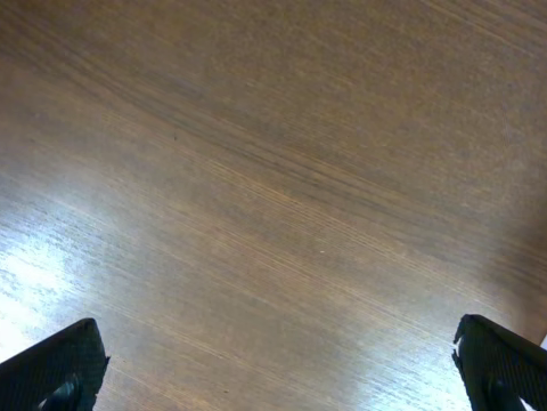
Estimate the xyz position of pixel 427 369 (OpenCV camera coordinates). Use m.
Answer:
(0.136, 0.144, 0.321)

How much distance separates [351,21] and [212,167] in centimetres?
15.9

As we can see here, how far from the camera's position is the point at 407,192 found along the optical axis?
298 millimetres

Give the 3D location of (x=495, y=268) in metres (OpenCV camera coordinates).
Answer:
(0.183, 0.052, 0.299)

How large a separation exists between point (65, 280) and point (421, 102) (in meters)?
0.35

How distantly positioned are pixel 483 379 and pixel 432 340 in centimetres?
26.1

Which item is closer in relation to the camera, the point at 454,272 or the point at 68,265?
the point at 454,272

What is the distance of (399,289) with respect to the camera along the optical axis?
31.2cm

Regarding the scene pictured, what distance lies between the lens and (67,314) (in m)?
0.36

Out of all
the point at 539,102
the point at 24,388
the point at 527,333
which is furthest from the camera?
the point at 527,333

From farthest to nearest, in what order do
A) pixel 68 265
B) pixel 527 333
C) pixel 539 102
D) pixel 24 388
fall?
pixel 68 265, pixel 527 333, pixel 539 102, pixel 24 388

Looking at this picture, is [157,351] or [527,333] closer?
[527,333]

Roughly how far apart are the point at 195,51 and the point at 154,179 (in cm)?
11.2

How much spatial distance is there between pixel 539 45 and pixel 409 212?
0.16 meters

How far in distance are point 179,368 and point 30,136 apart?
24.9cm

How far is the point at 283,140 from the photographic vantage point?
0.30 m

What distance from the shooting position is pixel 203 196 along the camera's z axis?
32.0 cm

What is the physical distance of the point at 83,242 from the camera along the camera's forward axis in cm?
34.1

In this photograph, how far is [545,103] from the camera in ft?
0.90

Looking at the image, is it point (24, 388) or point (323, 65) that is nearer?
point (24, 388)

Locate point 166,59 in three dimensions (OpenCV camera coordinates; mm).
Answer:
(-87, -119, 304)

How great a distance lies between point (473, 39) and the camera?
0.895 ft

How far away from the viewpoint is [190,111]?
30.9 cm
